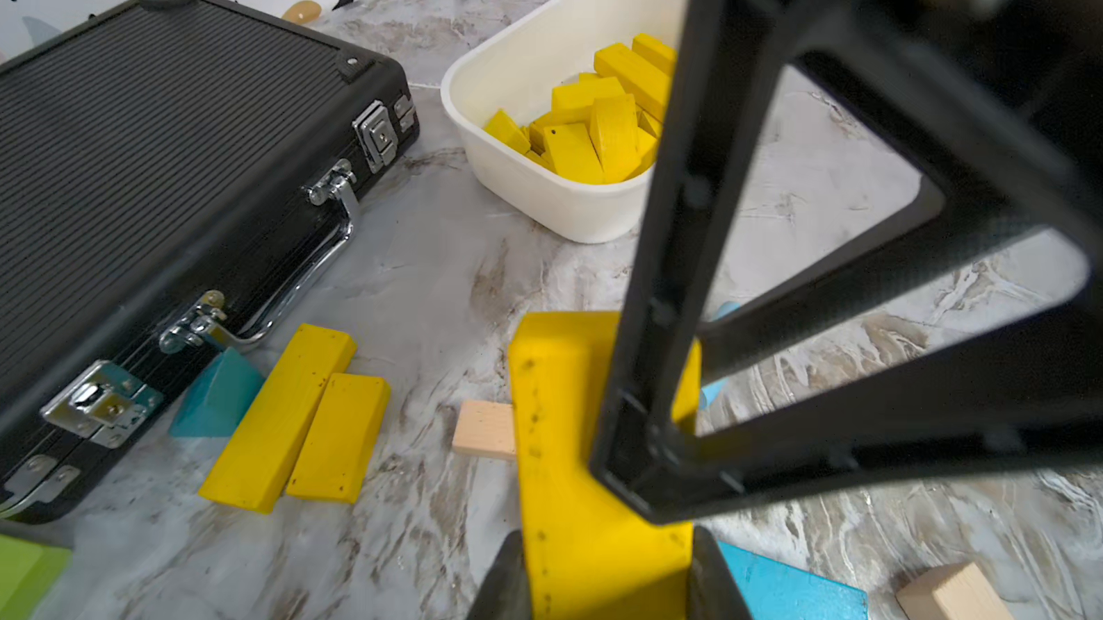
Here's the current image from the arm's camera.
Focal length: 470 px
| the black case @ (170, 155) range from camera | 26.2 centimeters. |
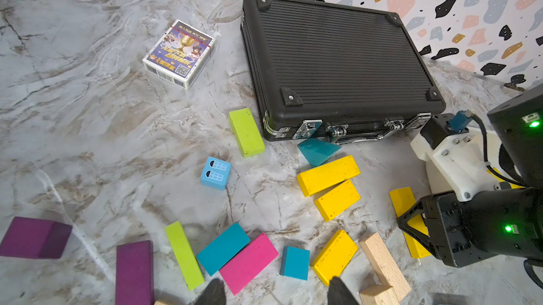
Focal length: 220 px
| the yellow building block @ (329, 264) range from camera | 25.5 centimeters. |
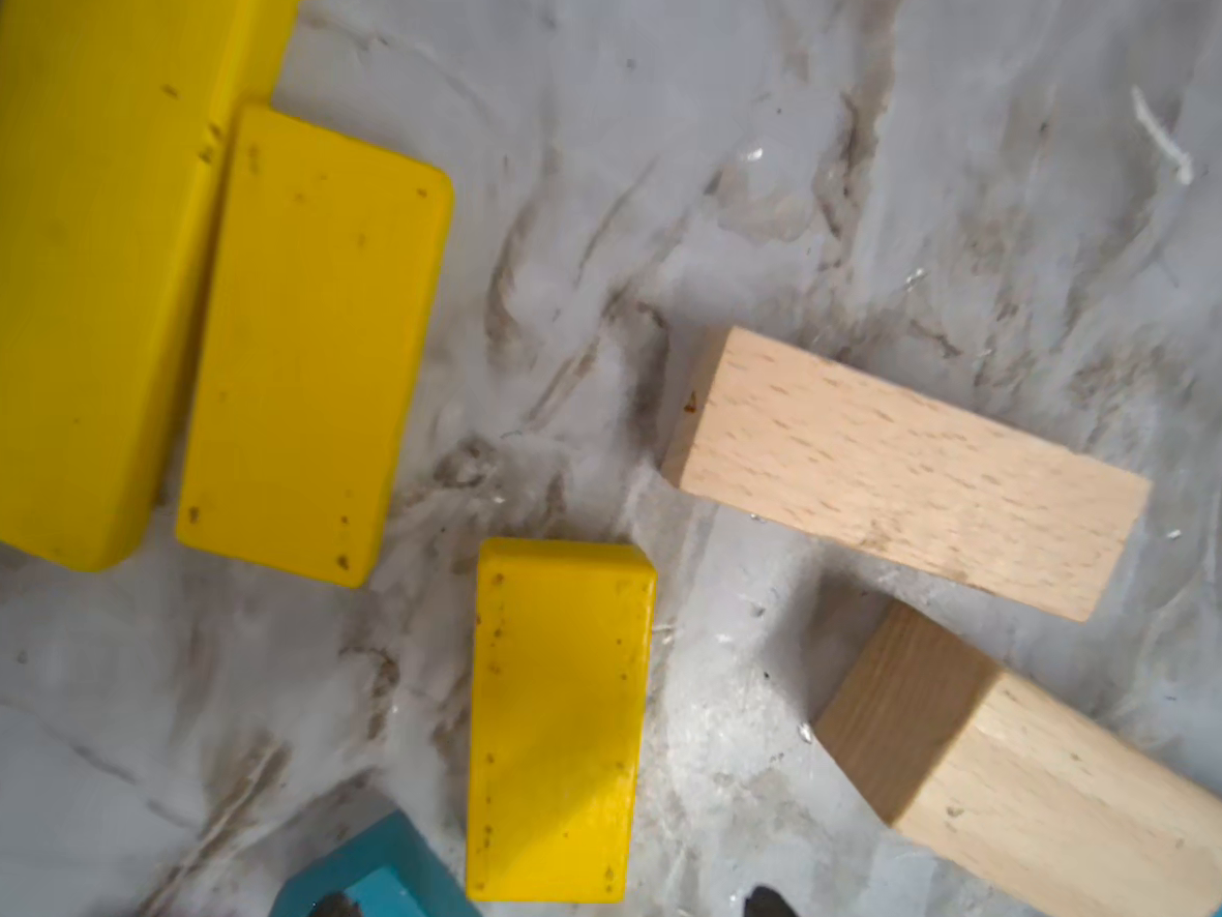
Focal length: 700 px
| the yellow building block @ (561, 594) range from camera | 11.0 centimeters. |
